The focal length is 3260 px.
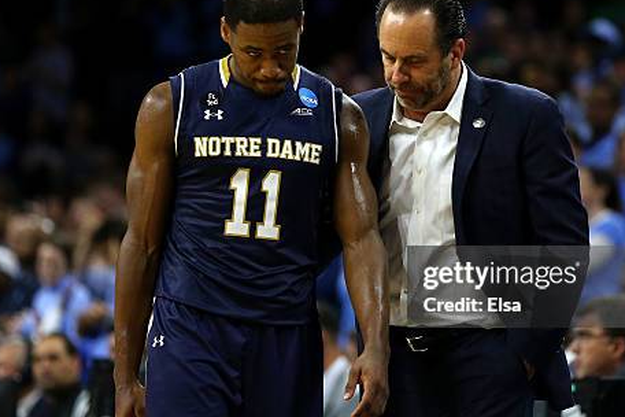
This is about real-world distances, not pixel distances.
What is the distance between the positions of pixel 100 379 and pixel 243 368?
4536 millimetres

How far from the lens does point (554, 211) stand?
964 centimetres

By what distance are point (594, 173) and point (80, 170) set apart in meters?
11.5

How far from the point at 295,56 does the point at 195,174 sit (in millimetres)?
447

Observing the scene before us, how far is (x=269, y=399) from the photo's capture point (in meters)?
9.30

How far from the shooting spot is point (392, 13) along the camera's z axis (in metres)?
9.63

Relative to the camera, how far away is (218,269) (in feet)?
30.6

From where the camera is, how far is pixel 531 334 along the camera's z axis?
9.67 metres

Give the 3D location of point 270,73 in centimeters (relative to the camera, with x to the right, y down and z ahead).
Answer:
(-12, -38, 930)

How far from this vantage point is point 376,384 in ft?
30.4

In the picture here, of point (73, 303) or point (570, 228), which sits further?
point (73, 303)

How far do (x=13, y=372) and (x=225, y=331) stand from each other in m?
7.94

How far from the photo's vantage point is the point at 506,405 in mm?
9648

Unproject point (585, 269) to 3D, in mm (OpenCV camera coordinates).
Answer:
(850, 190, 10145)

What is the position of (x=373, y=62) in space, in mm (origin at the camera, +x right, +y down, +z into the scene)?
(534, -1277, 28554)

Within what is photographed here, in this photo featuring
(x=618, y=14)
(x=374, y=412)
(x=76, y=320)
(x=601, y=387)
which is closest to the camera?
(x=374, y=412)

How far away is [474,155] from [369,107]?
535 mm

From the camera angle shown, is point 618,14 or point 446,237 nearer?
point 446,237

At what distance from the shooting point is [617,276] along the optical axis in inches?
492

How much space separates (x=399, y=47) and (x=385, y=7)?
236mm

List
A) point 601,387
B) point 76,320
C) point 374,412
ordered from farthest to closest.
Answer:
point 76,320 → point 601,387 → point 374,412

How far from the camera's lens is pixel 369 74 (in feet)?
90.4

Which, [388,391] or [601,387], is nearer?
[388,391]
